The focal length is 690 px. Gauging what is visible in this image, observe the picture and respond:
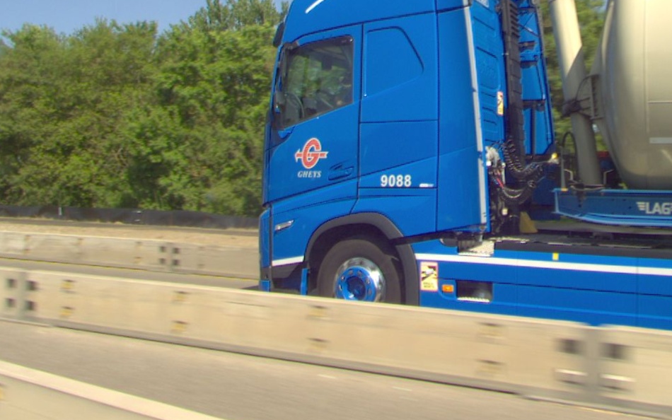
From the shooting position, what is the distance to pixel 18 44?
35051mm

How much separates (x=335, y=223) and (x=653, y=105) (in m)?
3.21

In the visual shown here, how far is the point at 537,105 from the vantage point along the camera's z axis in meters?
7.32

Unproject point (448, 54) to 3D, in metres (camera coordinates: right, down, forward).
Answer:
(1.04, -1.36, 6.22)

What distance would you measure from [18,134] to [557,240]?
103 feet

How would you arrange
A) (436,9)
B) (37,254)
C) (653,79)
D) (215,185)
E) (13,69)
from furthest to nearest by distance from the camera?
(13,69) → (215,185) → (37,254) → (436,9) → (653,79)

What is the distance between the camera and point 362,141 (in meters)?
6.73

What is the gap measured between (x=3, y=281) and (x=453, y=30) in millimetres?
5443

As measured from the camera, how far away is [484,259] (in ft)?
19.9

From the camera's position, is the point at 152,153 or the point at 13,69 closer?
the point at 152,153

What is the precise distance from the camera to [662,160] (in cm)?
604

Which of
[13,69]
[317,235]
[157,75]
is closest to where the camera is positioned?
[317,235]

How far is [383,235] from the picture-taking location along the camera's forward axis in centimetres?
717

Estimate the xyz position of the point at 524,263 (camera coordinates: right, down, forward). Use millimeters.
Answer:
(1628, 447, 5875)

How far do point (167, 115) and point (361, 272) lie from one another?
20.2m

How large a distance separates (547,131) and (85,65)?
27604 mm

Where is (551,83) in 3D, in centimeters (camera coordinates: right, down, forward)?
(243, -137, 755)

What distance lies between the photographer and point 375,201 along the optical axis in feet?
21.7

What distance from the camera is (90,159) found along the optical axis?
100ft

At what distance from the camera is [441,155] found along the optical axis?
6247mm

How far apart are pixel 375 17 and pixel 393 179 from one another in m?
1.54

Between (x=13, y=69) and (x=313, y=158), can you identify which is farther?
(x=13, y=69)
